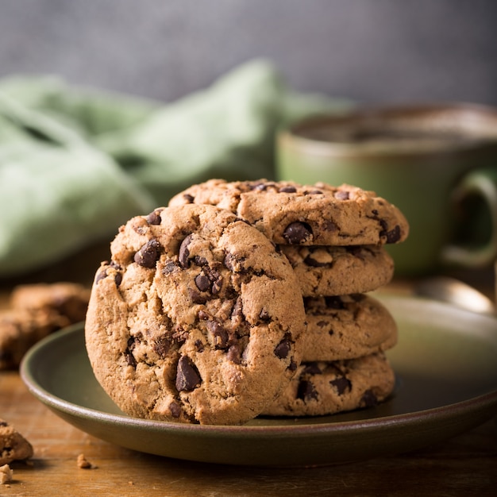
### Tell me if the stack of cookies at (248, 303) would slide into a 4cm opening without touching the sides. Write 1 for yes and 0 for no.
0

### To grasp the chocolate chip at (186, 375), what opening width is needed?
About 0.7cm

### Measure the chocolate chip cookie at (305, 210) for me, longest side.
About 7.7cm

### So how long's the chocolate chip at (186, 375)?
About 1.1cm

